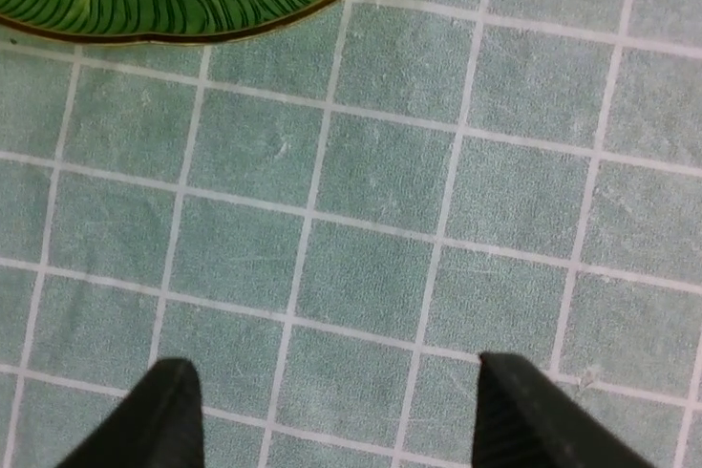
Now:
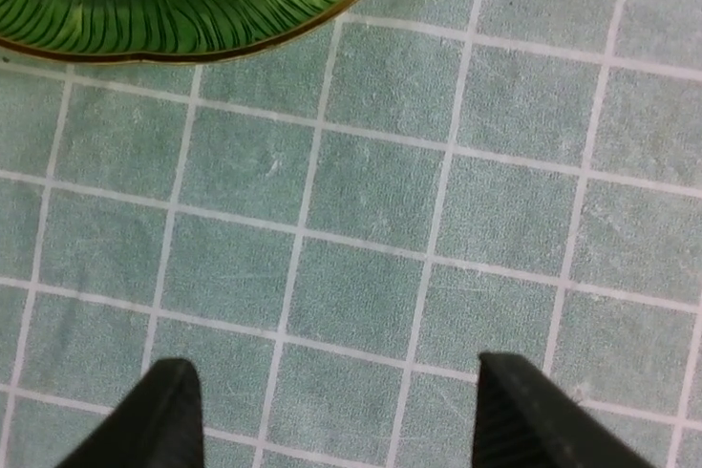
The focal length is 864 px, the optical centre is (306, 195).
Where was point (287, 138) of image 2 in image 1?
[296, 121]
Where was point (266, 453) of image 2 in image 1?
[275, 434]
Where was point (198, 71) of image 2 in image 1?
[206, 52]
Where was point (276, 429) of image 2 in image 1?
[285, 410]
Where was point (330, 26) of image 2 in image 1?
[340, 6]
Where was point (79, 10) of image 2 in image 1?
out of view
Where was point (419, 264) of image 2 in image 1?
[429, 246]
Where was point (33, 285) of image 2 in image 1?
[42, 267]
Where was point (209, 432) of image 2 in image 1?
[219, 414]
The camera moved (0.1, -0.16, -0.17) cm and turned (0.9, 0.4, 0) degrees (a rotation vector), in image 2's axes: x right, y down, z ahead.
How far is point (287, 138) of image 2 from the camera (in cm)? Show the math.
Match in image 1: (296, 121)
Lens distortion: small
With the camera's turn undone = (296, 121) rotated by (-0.9, -0.4, 0) degrees = (290, 135)
Shift in x = 290 - 287 = 3 px, too small to triangulate
Depth: about 31.9 cm
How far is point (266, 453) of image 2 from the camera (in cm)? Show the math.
Match in image 1: (275, 434)
Lens distortion: small
With the camera's turn undone = (275, 434) rotated by (-0.9, -0.4, 0) degrees = (269, 449)
Shift in y = 449 - 453 = -4 px, too small to triangulate
Depth: about 32.2 cm
